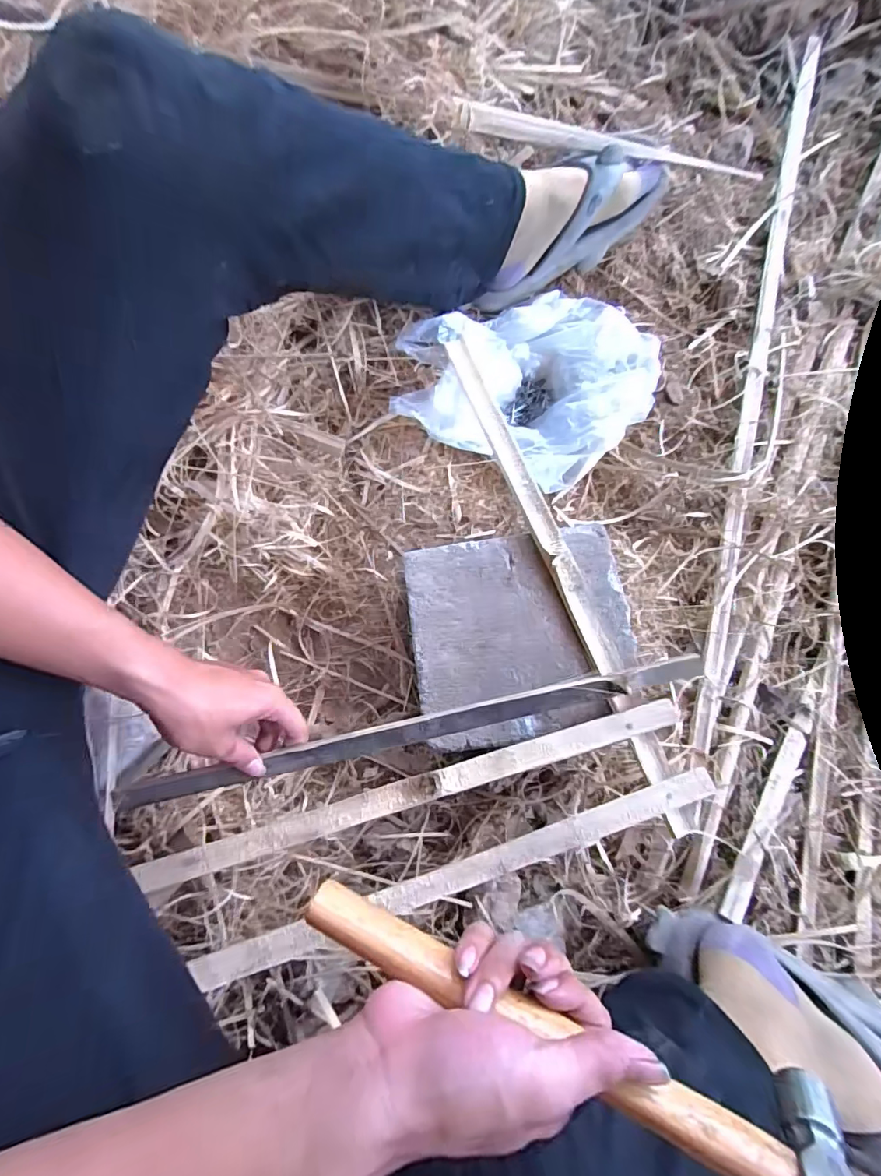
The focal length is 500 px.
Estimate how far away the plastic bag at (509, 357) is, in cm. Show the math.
Edge pixels: (389, 401), (653, 401)
True span ≈ 30.6 cm
Span in the image = 653 − 389 = 264 px
Depth = focal length × true span ÷ span in the image = 500 × 30.6 ÷ 264 = 58.0 cm
